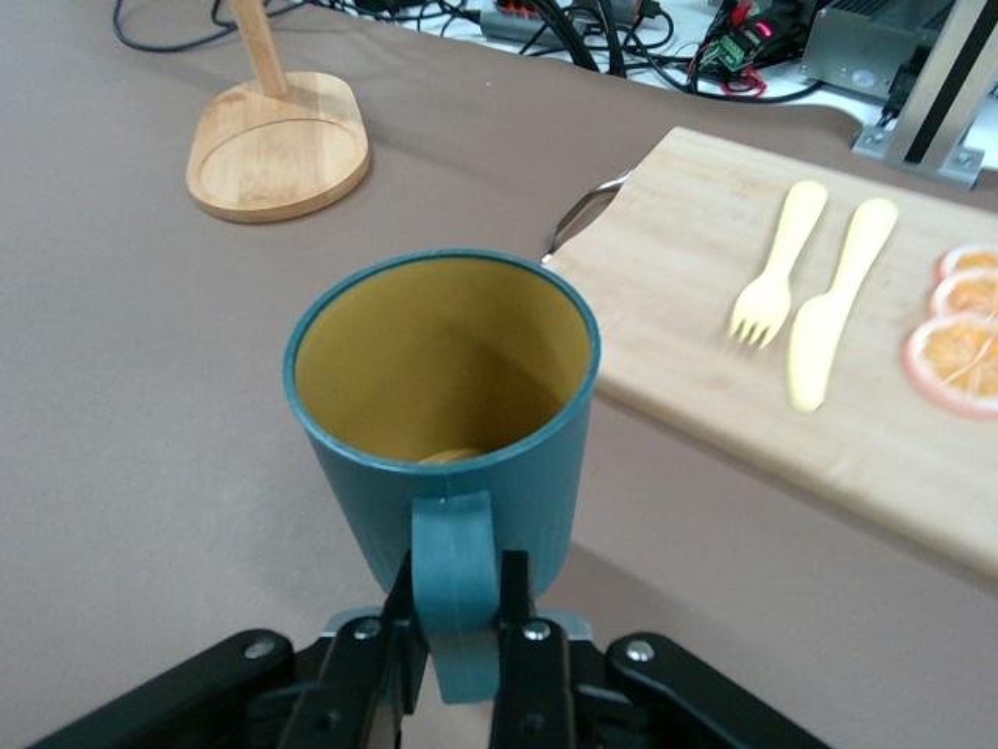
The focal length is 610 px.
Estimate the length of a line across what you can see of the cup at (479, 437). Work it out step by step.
True size ≈ 11.1 cm
Edges: (392, 259), (550, 582)
Apparent size = sqrt((550 - 392)^2 + (582 - 259)^2) = 360 px
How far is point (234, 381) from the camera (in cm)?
33.5
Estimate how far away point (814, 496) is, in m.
0.272
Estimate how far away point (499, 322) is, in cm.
19.8
